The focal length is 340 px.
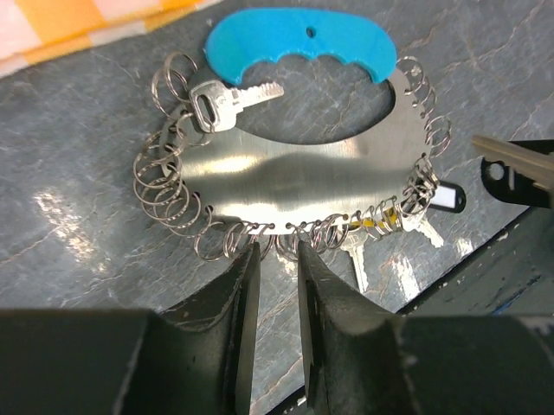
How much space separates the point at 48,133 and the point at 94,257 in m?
0.059

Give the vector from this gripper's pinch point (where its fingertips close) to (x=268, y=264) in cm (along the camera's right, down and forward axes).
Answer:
(-0.6, 1.4, 5.0)

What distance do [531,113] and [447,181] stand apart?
10.5cm

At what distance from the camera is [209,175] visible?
0.176 m

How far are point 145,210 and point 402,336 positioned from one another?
0.499ft

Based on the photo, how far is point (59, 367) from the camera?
0.030m

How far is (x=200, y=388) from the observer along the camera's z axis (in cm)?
6.0

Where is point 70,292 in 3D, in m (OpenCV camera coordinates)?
(-0.100, 0.040, 0.159)

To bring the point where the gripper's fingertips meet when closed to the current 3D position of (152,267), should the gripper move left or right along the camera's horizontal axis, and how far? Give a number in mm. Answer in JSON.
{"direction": "left", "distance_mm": 64}

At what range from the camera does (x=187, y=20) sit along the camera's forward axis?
0.163 metres

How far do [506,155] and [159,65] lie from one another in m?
0.151

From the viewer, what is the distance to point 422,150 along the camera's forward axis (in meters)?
0.231

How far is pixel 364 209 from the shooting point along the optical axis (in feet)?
0.709

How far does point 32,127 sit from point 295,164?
0.126 metres

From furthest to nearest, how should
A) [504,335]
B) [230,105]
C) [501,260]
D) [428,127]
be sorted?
[501,260]
[428,127]
[230,105]
[504,335]

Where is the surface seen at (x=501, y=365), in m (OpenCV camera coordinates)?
(0.020, 0.014, 0.030)

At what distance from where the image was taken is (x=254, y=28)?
173 mm

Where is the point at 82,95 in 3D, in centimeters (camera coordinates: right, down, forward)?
(-8.9, -5.1, 15.0)

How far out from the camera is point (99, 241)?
0.161m

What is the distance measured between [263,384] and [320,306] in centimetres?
15.1

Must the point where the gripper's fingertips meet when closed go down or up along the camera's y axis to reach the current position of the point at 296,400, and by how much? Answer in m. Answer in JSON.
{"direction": "down", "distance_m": 0.108}

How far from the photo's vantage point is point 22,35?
13.1 centimetres

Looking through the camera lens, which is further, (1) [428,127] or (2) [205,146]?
(1) [428,127]

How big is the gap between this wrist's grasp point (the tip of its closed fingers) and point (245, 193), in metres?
0.048

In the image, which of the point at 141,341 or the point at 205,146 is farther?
the point at 205,146

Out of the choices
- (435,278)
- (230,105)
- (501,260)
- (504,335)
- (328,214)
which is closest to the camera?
(504,335)

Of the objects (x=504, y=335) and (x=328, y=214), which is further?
(x=328, y=214)
